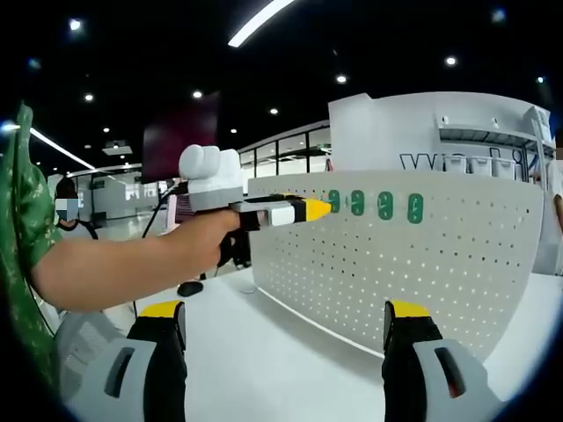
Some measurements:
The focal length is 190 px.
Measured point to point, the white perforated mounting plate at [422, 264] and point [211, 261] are 30 centimetres apart.
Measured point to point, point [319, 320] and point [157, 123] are 115 centimetres apart.
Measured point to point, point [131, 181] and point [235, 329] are 595 centimetres apart.
